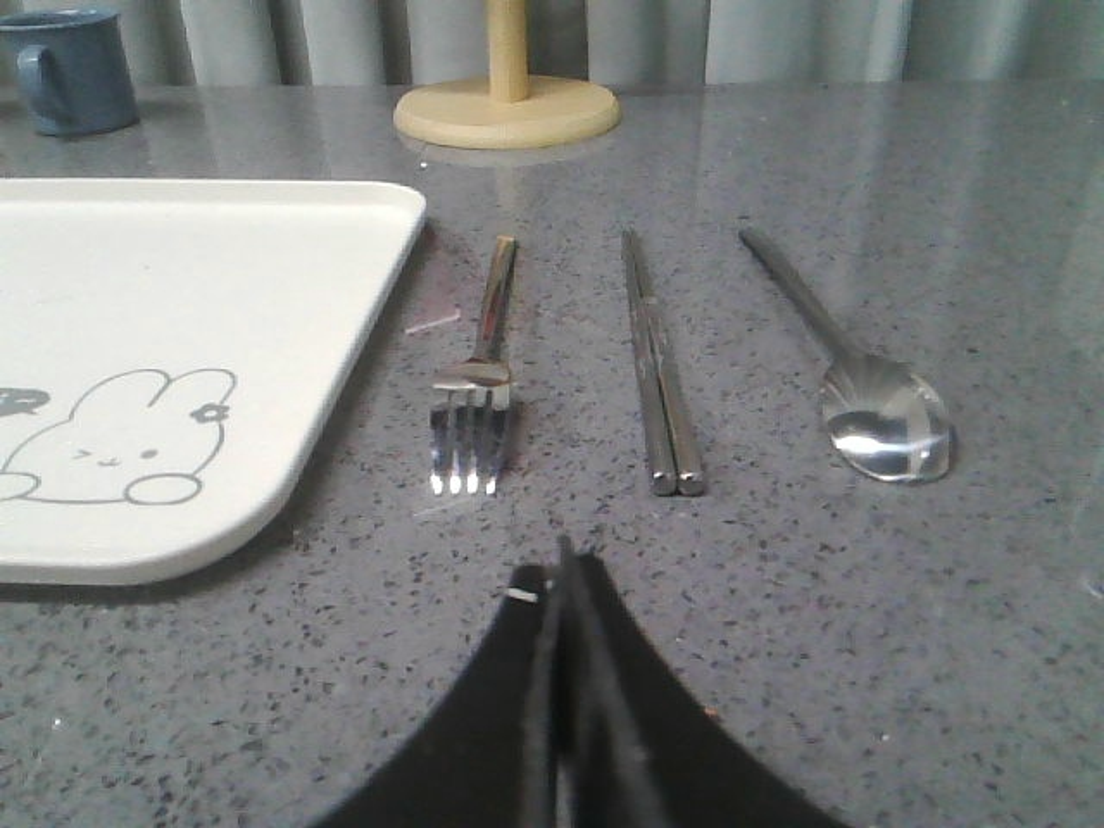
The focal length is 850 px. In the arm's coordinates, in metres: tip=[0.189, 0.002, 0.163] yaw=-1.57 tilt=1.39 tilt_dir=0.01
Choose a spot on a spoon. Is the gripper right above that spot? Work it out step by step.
Spoon: pixel (854, 371)
Going straight down, the gripper lands: below the image
Error right in the image ≈ 0.089 m
Error up in the image ≈ 0.150 m
Image right, in the arm's axes = (cos(yaw), sin(yaw)) = (cos(-1.57), sin(-1.57)) = (0.001, -1.000)
Image up, in the arm's axes = (-sin(yaw), cos(yaw)) = (1.000, 0.001)
Move = error right × image right + error up × image up = 0.089 × (0.001, -1.000) + 0.150 × (1.000, 0.001) = (0.150, -0.089) m
New position = tip + move = (0.189, 0.002) + (0.150, -0.089) = (0.339, -0.087) m
Length of the move = √(0.150² + (-0.089)²) = 0.174 m
Lined up (within 0.02 m)? 0.174 ≥ 0.02, so no
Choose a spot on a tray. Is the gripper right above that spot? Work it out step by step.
Tray: pixel (192, 345)
Going straight down, the gripper lands: below the image
Error right in the image ≈ -0.133 m
Error up in the image ≈ 0.184 m
Image right, in the arm's axes = (cos(yaw), sin(yaw)) = (cos(-1.57), sin(-1.57)) = (0.001, -1.000)
Image up, in the arm's axes = (-sin(yaw), cos(yaw)) = (1.000, 0.001)
Move = error right × image right + error up × image up = -0.133 × (0.001, -1.000) + 0.184 × (1.000, 0.001) = (0.184, 0.133) m
New position = tip + move = (0.189, 0.002) + (0.184, 0.133) = (0.373, 0.135) m
Length of the move = √(0.184² + 0.133²) = 0.227 m
Lined up (within 0.02 m)? 0.227 ≥ 0.02, so no
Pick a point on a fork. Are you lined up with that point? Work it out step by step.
Fork: pixel (478, 371)
Going straight down, the gripper lands: below the image
Error right in the image ≈ -0.027 m
Error up in the image ≈ 0.136 m
Image right, in the arm's axes = (cos(yaw), sin(yaw)) = (cos(-1.57), sin(-1.57)) = (0.001, -1.000)
Image up, in the arm's axes = (-sin(yaw), cos(yaw)) = (1.000, 0.001)
Move = error right × image right + error up × image up = -0.027 × (0.001, -1.000) + 0.136 × (1.000, 0.001) = (0.136, 0.027) m
New position = tip + move = (0.189, 0.002) + (0.136, 0.027) = (0.325, 0.029) m
Length of the move = √(0.136² + 0.027²) = 0.139 m
Lined up (within 0.02 m)? 0.139 ≥ 0.02, so no
